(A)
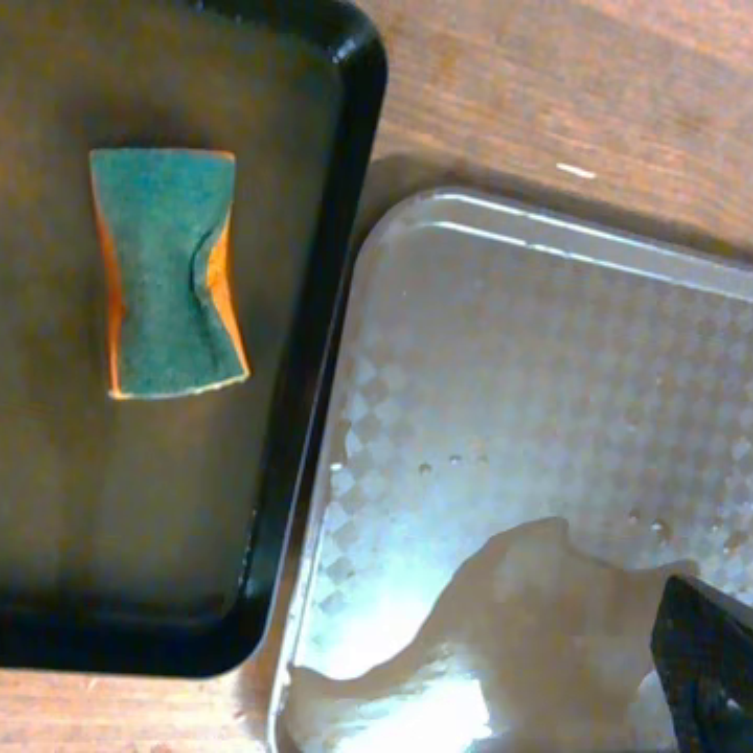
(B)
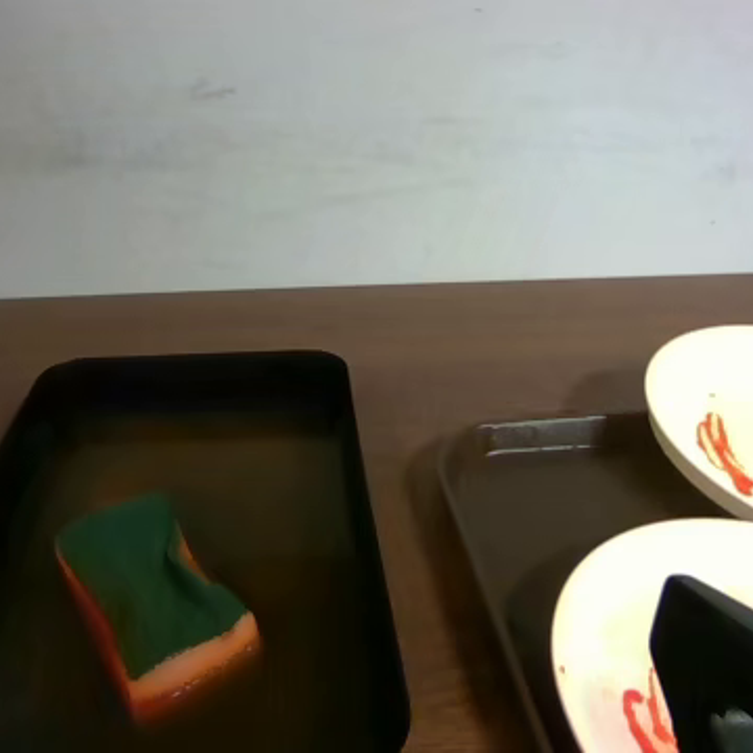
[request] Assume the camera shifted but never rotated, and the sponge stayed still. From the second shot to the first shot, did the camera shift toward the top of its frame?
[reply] no
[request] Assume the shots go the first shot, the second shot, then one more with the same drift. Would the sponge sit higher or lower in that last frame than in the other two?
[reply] lower
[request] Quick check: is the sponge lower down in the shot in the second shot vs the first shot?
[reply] yes
